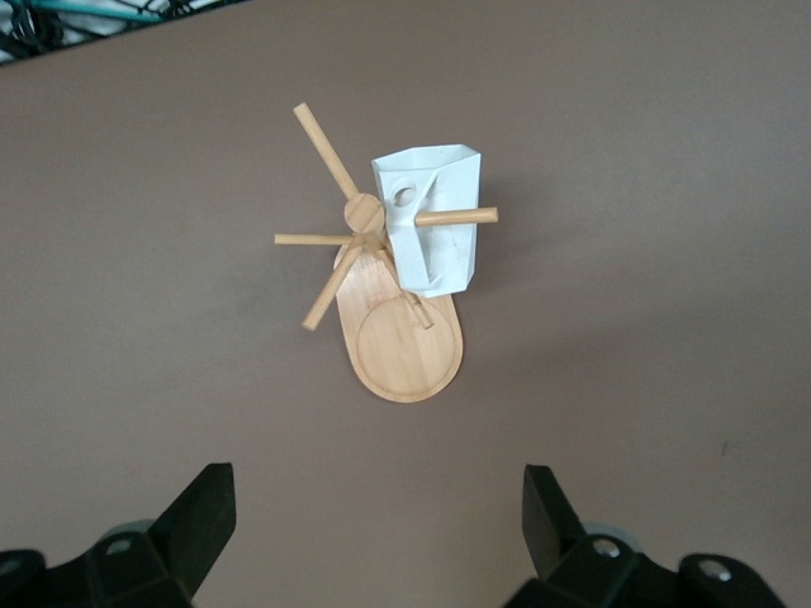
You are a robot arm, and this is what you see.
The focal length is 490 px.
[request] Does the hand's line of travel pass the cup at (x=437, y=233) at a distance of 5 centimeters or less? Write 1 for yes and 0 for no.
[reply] 0
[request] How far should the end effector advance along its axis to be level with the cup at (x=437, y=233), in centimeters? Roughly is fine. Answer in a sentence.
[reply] The axial distance from the jaws to the cup at (x=437, y=233) is 20 centimeters.
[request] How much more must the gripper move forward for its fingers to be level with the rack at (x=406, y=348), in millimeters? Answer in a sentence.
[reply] Counting only the direction the gripper points, the rack at (x=406, y=348) is ahead of the jaw tips by 431 millimeters.
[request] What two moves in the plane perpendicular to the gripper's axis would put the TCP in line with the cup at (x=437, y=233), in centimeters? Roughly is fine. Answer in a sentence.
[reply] The gripper should go 3 centimeters to the right and 10 centimeters up.
